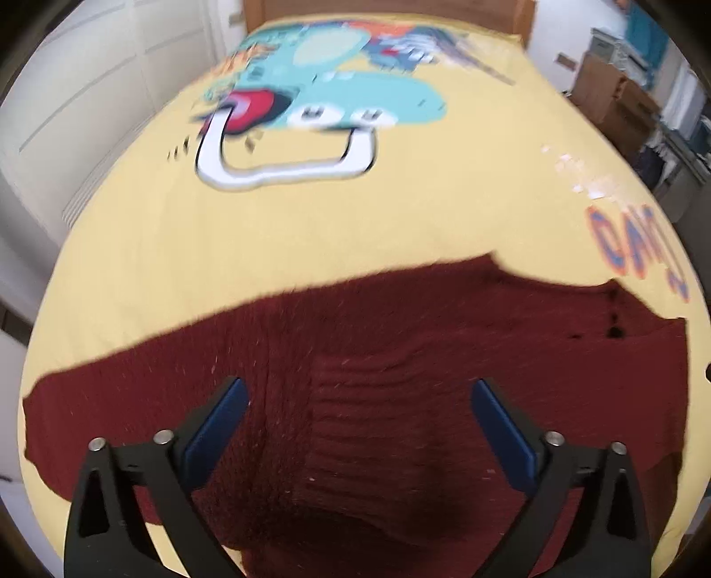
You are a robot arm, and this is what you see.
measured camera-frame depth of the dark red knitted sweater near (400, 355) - 173 mm
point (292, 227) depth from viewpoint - 246 mm
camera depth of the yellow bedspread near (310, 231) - 244 mm
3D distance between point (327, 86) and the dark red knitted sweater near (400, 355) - 533 mm
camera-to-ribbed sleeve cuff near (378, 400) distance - 158 mm
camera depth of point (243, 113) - 367 mm
